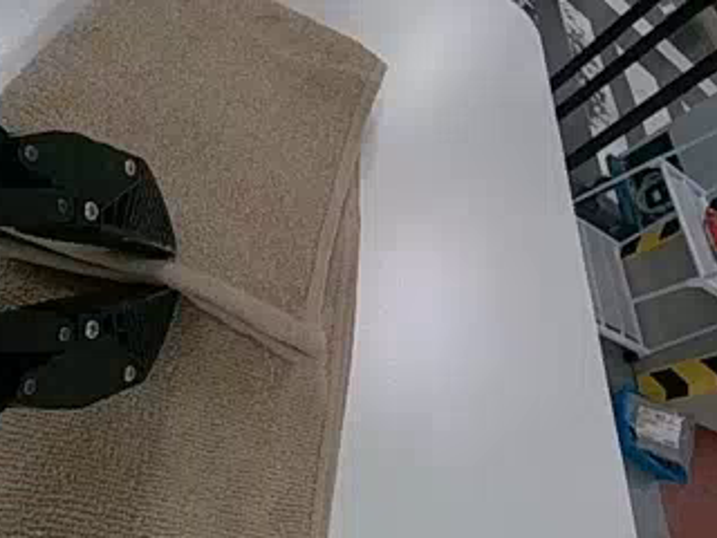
- Depth reading at the ridge at column 252, row 321 (centimetres)? No need to be exact.
- From the lens, the ridge at column 252, row 321 is about 22 centimetres away.
- Depth reading at the spot at column 550, row 34 (centimetres)? No need to be exact.
- From the lens, the spot at column 550, row 34 is about 335 centimetres away.
- Depth reading at the spot at column 52, row 332 (centimetres)? No need to be exact.
- From the lens, the spot at column 52, row 332 is about 13 centimetres away.
